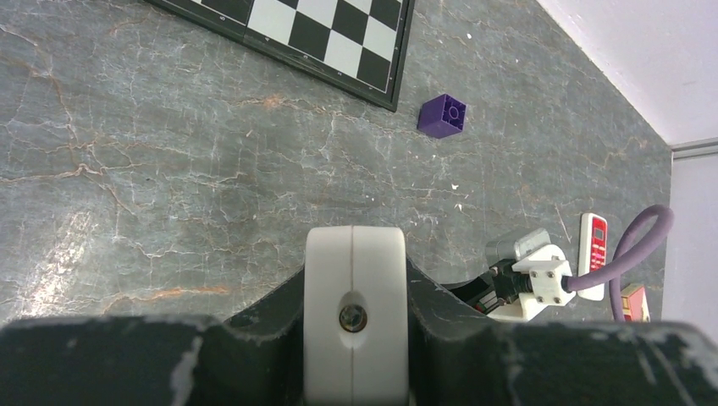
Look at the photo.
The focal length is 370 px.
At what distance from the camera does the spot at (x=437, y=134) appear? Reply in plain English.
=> It's 41.0 centimeters away.
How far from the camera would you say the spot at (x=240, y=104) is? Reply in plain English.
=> Maybe 31.2 centimeters.
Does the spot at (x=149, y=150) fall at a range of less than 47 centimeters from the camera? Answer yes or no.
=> Yes
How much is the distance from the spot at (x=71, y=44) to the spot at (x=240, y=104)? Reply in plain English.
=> I'd say 11.8 centimeters.
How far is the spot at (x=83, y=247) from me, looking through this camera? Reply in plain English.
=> About 24.9 centimeters from the camera.
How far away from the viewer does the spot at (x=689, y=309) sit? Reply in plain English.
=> 70.3 centimeters or so.
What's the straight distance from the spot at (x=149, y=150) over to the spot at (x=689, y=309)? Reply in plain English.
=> The distance is about 93.5 centimeters.
